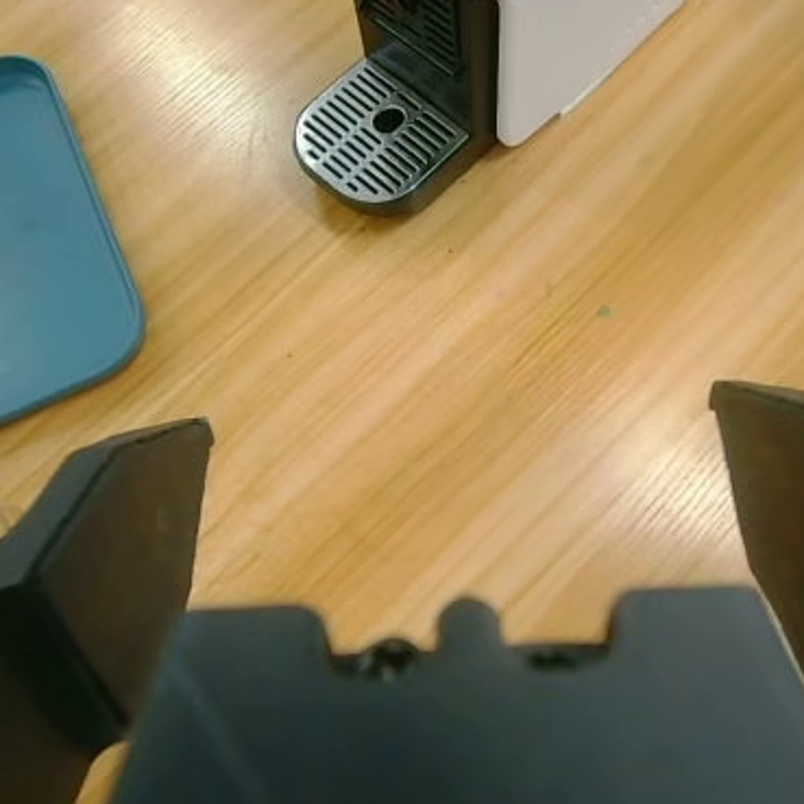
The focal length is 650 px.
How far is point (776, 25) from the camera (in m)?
0.401
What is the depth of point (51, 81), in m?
0.396
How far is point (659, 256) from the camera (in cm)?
36.2
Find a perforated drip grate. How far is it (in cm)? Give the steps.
Position in the image: (371, 138)
Edges: (327, 184), (418, 93)
Size in pixels = sqrt((418 - 327)^2 + (184 - 93)^2) = 129 px
Real size ≈ 7.5 cm
Distance = focal length * real size / size in pixels = 650 * 7.5 / 129 = 37.8 cm
